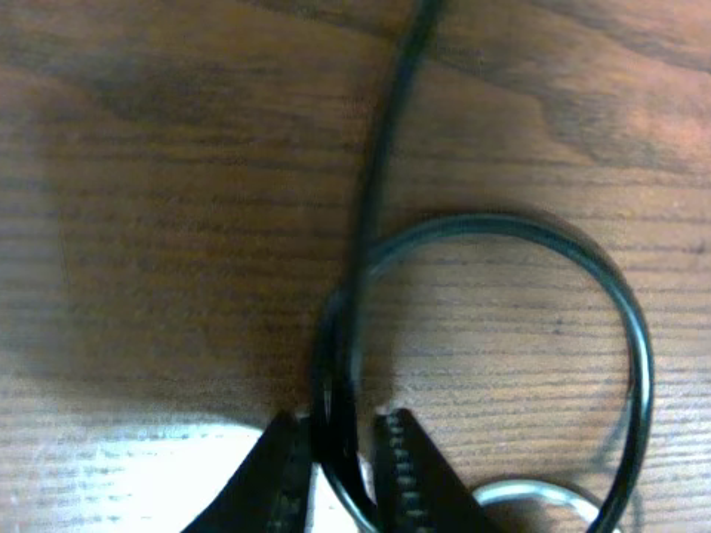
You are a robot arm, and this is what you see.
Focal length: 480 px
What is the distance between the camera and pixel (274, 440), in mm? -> 79 mm
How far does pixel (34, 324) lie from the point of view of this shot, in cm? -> 8.3 cm
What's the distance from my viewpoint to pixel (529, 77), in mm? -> 91 mm
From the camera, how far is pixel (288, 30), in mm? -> 79 mm
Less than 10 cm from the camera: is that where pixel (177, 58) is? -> yep
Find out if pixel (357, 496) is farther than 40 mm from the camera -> yep
